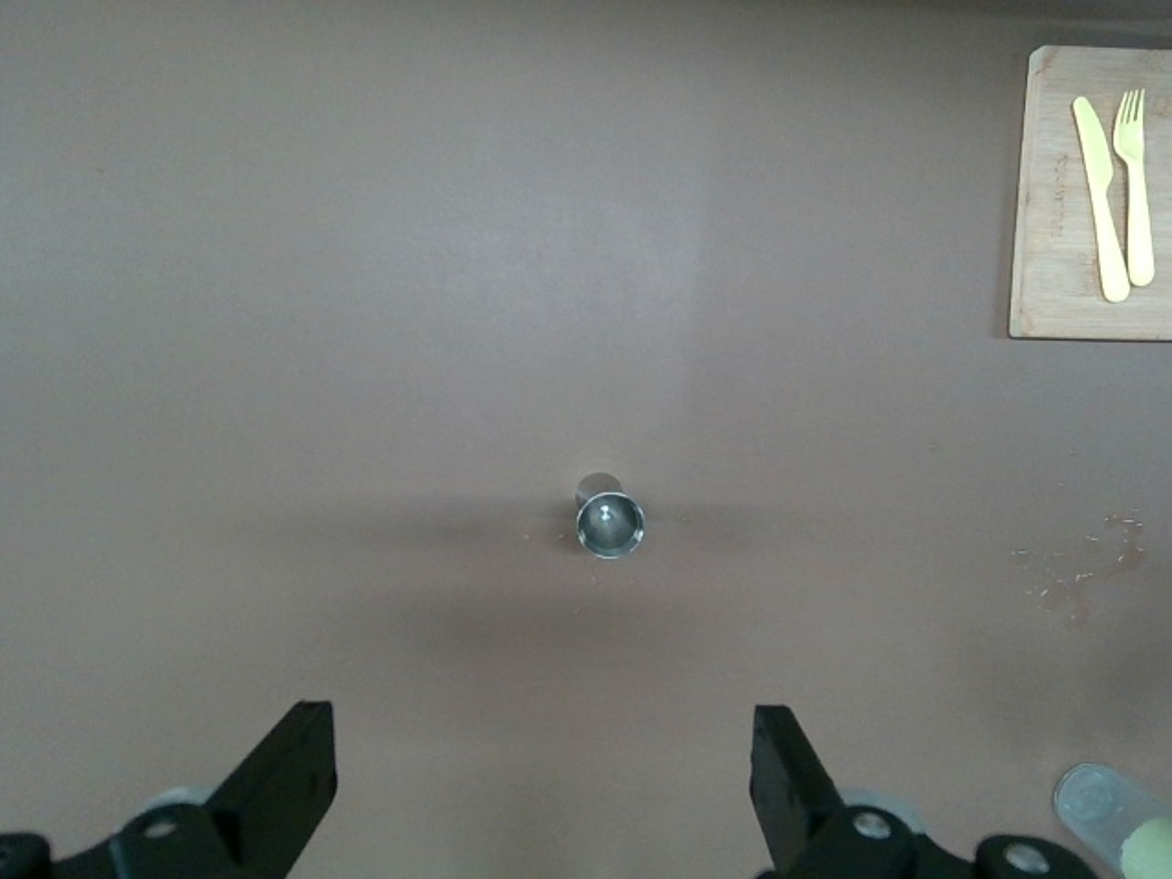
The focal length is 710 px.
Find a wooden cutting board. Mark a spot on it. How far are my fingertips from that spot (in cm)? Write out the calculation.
Where the fingertips would meet: pixel (547, 715), depth ~ 16.4 cm
Wooden cutting board: pixel (1059, 303), depth ~ 60.0 cm
Ahead = object depth - fingertip depth = 60.0 - 16.4 = 43.6 cm
Right of the fingertips ~ 40.9 cm
Down from the fingertips ~ -18.5 cm
Straight-line distance = sqrt(ahead**2 + right**2 + down**2) = sqrt(43.6**2 + 40.9**2 + (-18.5)**2) = 62.6 cm
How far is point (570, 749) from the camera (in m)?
0.64
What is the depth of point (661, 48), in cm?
56.9
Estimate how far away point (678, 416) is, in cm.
60.9
